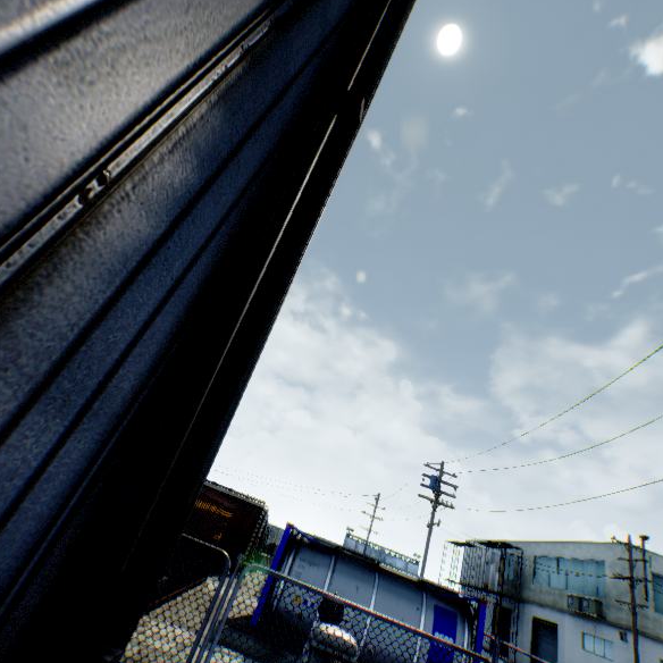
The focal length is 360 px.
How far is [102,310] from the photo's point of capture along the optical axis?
1740mm

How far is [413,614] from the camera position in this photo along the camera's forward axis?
11042 mm

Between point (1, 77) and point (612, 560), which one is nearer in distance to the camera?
point (1, 77)

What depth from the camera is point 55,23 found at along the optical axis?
3.72 ft

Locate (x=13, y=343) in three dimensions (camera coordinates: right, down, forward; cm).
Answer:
(-116, 5, 135)

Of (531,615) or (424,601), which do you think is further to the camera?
(531,615)

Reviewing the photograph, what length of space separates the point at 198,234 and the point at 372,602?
1277 centimetres

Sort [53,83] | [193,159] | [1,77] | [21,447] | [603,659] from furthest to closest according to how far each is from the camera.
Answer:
[603,659] > [193,159] > [21,447] > [53,83] > [1,77]

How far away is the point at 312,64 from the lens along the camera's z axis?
126 inches

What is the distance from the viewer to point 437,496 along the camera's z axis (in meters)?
22.6

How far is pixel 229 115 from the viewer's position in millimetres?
2217

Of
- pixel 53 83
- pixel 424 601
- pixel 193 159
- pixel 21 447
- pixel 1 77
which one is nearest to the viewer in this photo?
pixel 1 77

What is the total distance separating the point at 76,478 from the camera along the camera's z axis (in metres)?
1.98

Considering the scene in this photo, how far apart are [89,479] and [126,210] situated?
153cm

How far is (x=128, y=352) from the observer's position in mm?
2048

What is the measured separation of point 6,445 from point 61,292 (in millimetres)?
653

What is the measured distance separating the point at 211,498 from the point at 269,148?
11018mm

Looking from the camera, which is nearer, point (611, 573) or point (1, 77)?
point (1, 77)

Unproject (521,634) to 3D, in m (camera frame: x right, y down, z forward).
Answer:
(17.11, 27.22, 31.65)

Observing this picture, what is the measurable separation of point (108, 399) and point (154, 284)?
2.23 ft

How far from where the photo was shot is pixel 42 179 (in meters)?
1.26

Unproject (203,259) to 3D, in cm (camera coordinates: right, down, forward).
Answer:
(-87, -49, 251)
